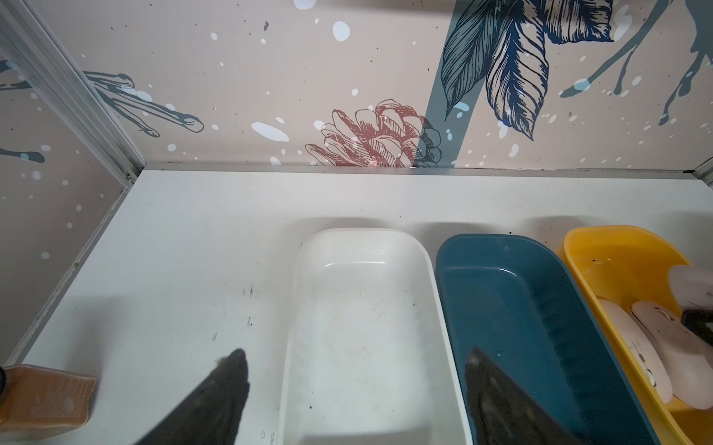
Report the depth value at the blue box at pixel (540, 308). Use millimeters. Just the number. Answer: 335
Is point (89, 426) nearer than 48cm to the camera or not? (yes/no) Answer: Yes.
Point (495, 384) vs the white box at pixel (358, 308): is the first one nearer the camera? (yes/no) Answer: Yes.
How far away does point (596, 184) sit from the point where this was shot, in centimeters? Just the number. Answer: 49.5
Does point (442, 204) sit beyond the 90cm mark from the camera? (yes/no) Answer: No.
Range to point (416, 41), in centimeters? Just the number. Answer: 36.4
